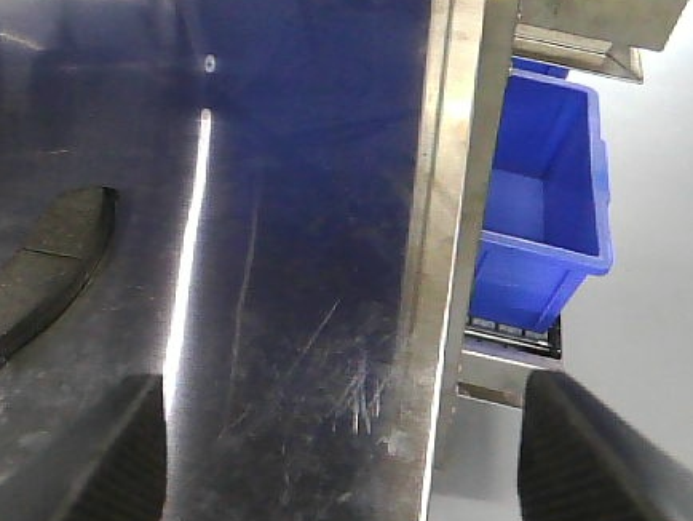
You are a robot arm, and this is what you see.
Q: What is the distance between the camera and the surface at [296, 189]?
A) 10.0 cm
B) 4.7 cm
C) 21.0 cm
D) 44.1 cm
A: D
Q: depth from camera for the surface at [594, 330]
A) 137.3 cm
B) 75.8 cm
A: A
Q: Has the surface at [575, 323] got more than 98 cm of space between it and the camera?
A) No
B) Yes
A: B
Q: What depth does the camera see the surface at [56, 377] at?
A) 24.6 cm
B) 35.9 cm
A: B
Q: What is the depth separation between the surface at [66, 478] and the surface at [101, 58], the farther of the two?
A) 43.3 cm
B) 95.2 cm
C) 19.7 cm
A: A
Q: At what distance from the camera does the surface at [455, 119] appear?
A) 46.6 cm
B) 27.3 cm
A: A
